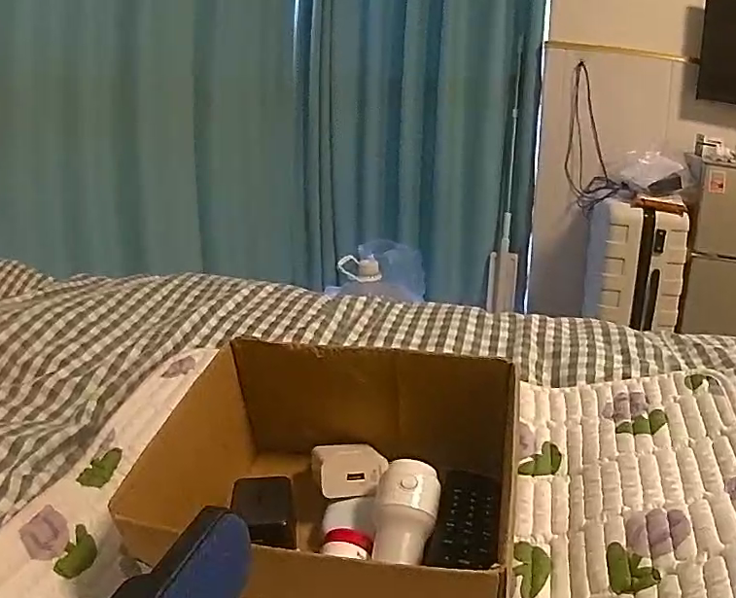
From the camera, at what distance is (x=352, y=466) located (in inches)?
16.24

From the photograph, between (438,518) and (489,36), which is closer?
(438,518)

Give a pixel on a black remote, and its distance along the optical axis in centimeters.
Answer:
(467, 519), 37.0 centimeters

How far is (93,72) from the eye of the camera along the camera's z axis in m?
1.227

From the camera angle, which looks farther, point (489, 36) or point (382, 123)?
point (382, 123)

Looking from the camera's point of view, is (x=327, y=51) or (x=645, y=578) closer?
(x=645, y=578)

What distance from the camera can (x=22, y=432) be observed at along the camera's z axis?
433 millimetres

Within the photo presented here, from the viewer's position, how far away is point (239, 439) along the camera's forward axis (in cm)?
45.7

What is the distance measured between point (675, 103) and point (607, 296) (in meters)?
0.792

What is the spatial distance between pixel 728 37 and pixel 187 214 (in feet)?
6.117

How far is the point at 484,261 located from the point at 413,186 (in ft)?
1.343

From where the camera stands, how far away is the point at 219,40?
1664 millimetres

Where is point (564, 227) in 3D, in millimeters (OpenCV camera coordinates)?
(725, -276, 2149)

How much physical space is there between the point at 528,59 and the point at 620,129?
1.416 feet

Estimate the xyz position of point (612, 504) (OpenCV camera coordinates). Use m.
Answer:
(0.166, 0.144, 0.376)

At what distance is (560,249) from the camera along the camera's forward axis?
217.7cm

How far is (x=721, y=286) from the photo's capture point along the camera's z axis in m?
1.657

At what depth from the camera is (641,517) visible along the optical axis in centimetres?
34.9
